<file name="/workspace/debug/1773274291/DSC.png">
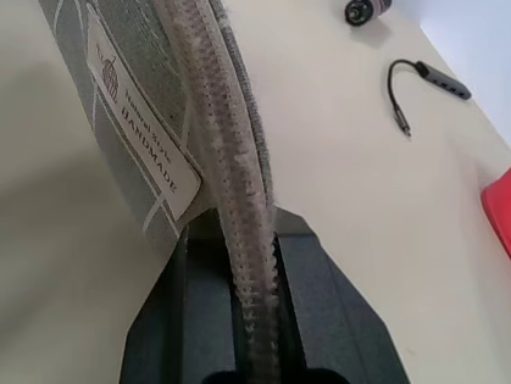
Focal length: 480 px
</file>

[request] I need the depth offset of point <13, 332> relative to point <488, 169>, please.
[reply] approx. -37.7 cm
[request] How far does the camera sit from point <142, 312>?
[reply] approx. 6.2 cm
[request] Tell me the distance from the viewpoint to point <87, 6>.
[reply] approx. 12.1 cm
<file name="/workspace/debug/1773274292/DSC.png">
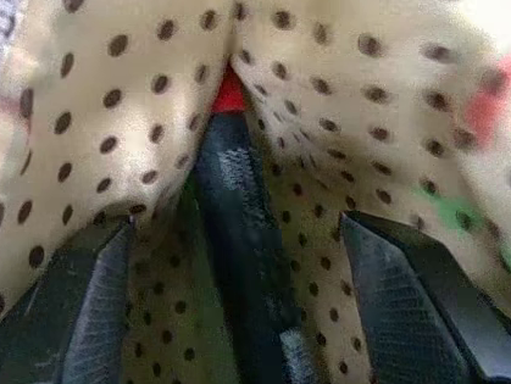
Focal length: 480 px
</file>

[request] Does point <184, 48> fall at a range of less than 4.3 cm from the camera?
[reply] nope
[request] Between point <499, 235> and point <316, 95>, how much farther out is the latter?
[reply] approx. 2.1 cm
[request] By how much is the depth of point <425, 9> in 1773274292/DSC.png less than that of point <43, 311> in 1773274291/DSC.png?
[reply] 6.9 cm
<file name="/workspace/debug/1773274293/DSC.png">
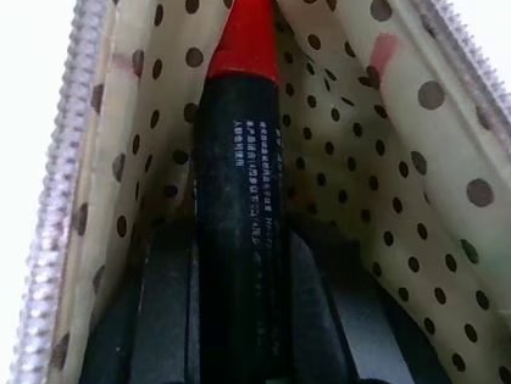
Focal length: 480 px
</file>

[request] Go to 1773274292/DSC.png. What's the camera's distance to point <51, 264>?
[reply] approx. 7.1 cm
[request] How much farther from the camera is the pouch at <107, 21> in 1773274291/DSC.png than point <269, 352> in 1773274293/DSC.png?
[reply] 3.1 cm
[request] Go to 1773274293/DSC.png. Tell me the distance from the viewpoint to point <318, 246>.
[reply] approx. 7.7 cm
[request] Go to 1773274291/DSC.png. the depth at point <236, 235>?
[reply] approx. 6.6 cm
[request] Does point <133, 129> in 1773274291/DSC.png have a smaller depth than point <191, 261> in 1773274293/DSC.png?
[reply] nope
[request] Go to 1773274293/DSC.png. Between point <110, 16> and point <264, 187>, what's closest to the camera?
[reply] point <110, 16>
